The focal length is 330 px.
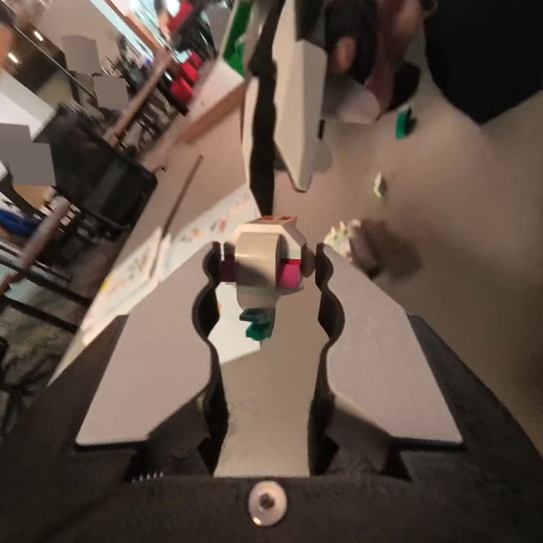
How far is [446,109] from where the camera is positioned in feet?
0.84

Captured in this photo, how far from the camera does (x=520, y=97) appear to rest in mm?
212

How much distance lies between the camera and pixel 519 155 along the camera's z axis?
0.19 meters

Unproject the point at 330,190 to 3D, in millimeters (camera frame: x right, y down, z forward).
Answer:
(54, -73, 299)

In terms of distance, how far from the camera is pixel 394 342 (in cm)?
8.4

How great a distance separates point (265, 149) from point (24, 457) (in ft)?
0.60

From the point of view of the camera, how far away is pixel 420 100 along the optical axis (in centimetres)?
28.3

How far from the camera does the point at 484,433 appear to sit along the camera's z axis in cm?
6.3

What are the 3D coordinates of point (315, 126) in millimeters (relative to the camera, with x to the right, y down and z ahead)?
(20, -64, 147)

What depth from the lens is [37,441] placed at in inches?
2.41

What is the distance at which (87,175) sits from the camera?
1959 millimetres

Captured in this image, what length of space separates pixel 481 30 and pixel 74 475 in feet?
0.96

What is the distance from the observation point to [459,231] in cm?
19.2

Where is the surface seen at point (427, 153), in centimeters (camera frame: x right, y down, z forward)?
(11.5, -8.7, 24.3)

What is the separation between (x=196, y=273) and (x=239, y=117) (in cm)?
57.7
